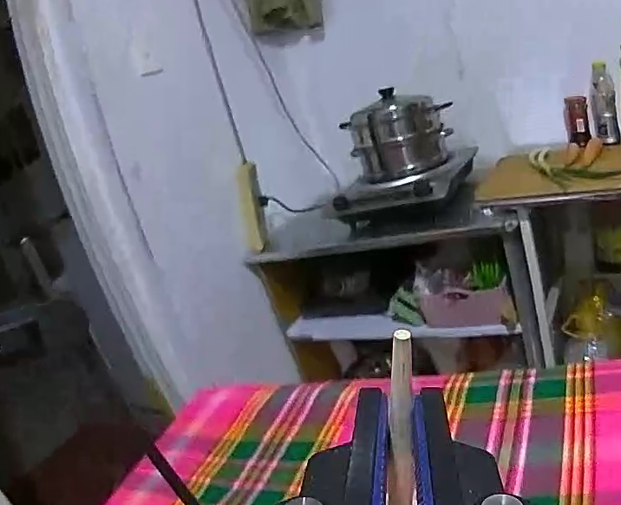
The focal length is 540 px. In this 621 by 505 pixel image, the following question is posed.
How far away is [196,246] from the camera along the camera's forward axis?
1322mm

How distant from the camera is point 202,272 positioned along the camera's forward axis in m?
1.33

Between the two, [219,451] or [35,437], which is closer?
[219,451]

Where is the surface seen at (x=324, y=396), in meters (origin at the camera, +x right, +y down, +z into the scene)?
(0.015, 0.179, 0.654)

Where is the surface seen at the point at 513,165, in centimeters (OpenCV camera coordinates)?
(48.5, -21.5, 121.8)

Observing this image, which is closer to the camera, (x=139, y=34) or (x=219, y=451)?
(x=219, y=451)

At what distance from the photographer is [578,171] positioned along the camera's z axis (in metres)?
1.03

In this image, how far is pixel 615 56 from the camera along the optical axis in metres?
1.18

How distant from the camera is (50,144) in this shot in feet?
4.02

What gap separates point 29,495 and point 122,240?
4.834ft

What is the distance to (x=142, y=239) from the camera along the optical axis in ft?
4.01

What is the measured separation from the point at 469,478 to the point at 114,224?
1.23m

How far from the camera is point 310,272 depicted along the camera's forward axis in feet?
5.12

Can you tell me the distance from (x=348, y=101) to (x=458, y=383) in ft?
4.05

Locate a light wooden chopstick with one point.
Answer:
[401,383]

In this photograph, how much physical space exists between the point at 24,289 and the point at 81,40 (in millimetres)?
2145

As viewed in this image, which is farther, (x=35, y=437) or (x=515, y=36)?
(x=35, y=437)

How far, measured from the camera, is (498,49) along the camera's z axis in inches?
52.85
